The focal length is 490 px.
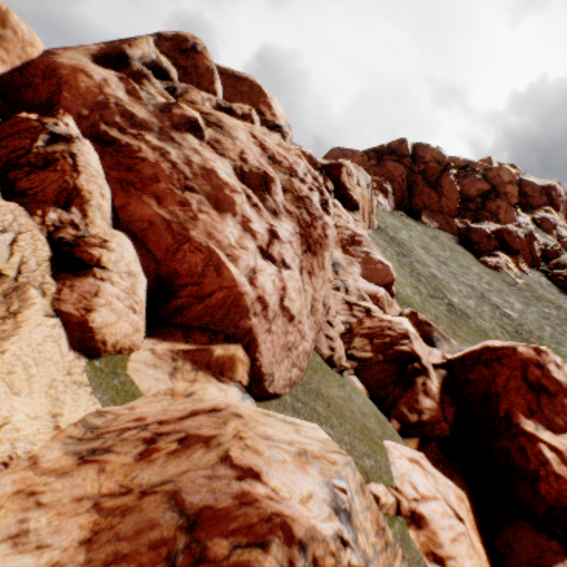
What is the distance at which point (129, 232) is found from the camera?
10.1 m

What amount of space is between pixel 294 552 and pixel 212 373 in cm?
527

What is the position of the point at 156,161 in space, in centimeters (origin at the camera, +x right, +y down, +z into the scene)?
(-268, -268, 1086)

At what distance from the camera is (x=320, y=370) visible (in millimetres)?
12387

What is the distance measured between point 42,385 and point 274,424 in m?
2.98

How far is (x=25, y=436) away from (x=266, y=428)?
2.71 metres

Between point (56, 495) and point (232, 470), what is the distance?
176cm

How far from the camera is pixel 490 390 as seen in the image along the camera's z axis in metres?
14.1

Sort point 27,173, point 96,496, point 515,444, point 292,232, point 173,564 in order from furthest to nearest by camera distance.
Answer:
point 515,444 → point 292,232 → point 27,173 → point 96,496 → point 173,564

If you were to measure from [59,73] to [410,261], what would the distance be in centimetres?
3676

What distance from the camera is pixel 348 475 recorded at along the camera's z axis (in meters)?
5.33

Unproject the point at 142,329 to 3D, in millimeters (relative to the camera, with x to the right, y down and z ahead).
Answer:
(-2359, 748, 8948)

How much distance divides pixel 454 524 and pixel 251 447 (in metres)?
6.94

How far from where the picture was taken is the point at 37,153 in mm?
9193

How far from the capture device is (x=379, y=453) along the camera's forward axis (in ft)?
36.3

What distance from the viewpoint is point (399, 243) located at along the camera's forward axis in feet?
155

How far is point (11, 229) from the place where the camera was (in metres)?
8.18

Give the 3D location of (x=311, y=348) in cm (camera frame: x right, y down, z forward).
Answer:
(74, 152, 1218)

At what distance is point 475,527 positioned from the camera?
37.9 ft

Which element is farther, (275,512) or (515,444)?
(515,444)

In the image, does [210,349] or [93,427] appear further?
[210,349]

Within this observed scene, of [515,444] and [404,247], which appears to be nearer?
[515,444]

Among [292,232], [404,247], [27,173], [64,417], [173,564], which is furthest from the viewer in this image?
[404,247]
